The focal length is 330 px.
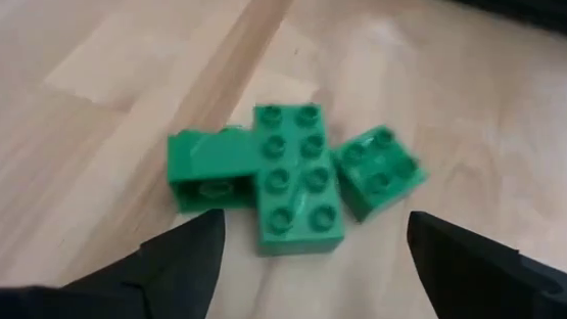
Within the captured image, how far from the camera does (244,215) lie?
0.461 feet

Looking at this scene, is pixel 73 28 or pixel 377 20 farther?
pixel 377 20

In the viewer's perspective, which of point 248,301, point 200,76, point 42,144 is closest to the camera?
point 248,301

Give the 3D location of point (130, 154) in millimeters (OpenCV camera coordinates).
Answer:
(-69, -2, 150)

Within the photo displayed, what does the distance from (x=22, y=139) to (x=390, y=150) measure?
16.3cm

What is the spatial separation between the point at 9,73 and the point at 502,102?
270 mm

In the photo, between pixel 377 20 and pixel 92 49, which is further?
pixel 377 20

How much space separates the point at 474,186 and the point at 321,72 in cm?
10.2

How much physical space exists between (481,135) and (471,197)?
43 mm

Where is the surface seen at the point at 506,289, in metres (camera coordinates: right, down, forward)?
(0.045, 0.026, 0.065)

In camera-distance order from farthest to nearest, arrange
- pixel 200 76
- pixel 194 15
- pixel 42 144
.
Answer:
pixel 194 15 > pixel 200 76 > pixel 42 144

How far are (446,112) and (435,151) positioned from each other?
30 mm

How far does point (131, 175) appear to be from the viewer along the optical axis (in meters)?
0.14

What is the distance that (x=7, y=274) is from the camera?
11.9 centimetres

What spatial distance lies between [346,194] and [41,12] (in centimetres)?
19.8

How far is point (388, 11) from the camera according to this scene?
0.23 m

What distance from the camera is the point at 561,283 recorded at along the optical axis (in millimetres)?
59

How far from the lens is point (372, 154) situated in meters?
0.14

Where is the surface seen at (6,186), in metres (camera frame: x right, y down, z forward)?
(-0.113, 0.011, 0.136)

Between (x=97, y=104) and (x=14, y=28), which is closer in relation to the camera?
(x=97, y=104)

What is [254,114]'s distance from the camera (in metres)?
0.15

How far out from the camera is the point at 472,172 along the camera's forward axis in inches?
6.56

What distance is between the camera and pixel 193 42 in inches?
7.55
